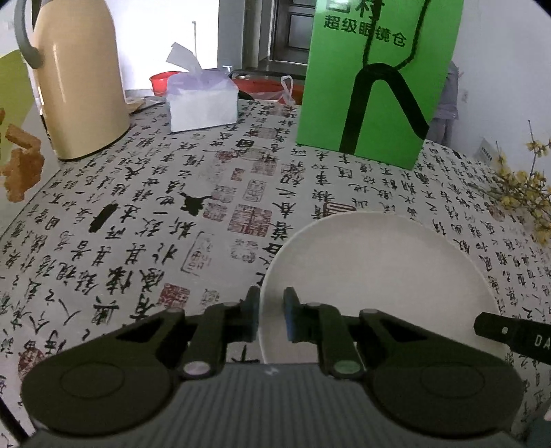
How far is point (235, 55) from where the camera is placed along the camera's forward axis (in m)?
2.507

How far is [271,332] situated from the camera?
0.455 ft

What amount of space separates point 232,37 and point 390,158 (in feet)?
9.401

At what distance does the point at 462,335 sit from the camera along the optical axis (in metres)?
0.155

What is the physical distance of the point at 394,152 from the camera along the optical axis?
316 millimetres

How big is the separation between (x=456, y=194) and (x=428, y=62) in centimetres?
19.3

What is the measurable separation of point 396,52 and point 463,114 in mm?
1663

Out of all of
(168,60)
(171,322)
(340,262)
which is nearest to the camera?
(171,322)

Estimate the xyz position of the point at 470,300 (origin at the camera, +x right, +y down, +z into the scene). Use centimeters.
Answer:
(16.8, 6.0, 16.5)

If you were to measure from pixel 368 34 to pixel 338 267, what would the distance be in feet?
0.850

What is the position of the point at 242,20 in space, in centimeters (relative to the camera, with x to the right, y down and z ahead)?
(-36.2, -250.2, 231.4)

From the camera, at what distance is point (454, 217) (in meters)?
0.271

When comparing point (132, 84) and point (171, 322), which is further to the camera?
point (132, 84)

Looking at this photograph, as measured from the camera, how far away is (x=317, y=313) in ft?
0.327

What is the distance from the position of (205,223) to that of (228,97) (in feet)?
0.684

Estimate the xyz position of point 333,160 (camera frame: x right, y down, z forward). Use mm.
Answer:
(78, -89, 319)

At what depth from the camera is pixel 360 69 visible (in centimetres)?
25.0

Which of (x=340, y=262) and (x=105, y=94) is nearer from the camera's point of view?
(x=340, y=262)

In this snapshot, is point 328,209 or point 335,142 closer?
point 328,209

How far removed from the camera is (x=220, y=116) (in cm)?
34.7

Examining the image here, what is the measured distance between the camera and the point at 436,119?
0.772 metres

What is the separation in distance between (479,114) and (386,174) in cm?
151.4

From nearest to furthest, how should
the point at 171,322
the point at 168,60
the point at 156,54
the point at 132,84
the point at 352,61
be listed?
the point at 171,322 < the point at 352,61 < the point at 168,60 < the point at 156,54 < the point at 132,84
